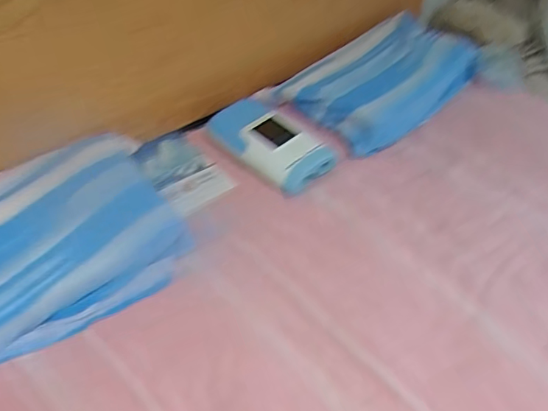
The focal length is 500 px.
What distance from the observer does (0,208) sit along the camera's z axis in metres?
0.882

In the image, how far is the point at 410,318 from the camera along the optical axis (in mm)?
878

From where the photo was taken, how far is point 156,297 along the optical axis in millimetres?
894

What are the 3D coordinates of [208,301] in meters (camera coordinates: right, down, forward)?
(-0.116, 0.171, 0.892)

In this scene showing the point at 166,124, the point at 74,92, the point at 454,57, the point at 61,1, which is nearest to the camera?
the point at 61,1

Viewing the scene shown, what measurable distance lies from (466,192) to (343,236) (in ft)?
1.074

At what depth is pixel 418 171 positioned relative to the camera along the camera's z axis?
3.817 feet

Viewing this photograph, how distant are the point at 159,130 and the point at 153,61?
159mm

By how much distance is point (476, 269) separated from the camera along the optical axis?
3.178 feet

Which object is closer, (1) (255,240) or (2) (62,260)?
(2) (62,260)

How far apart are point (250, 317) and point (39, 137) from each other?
52.6 cm

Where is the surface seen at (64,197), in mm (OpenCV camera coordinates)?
(-382, -14, 913)

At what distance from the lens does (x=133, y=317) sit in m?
0.862

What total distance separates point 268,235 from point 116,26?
49.8 cm

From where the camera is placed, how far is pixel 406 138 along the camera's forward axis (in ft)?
3.977

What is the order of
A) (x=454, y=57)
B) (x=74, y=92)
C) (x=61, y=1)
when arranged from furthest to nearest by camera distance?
(x=454, y=57) → (x=74, y=92) → (x=61, y=1)

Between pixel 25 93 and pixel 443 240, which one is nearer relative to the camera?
pixel 25 93

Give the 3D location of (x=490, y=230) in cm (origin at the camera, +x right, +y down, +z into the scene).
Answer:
(45.0, 5.1, 104.1)

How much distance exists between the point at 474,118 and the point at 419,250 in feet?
1.570

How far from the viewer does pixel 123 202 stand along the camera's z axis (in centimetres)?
94.1

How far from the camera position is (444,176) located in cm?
115.7

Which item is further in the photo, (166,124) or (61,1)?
(166,124)

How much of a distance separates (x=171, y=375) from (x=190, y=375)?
0.030 metres
